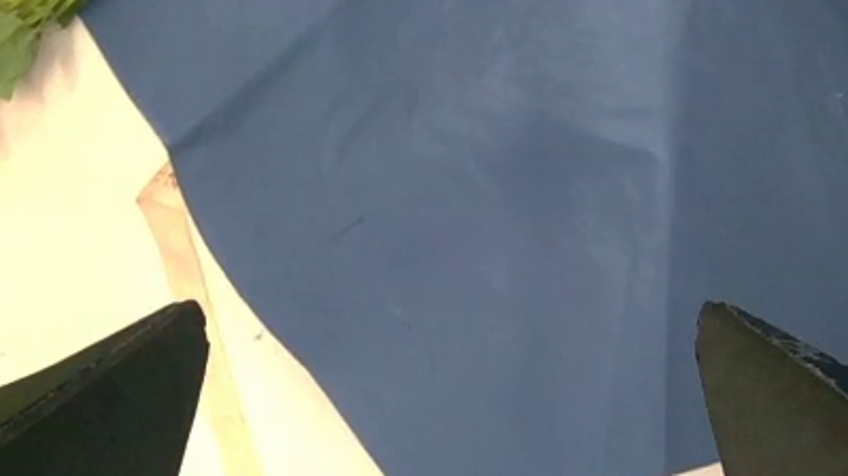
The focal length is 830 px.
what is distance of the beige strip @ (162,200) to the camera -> approx. 18.2in
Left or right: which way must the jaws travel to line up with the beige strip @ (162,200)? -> left
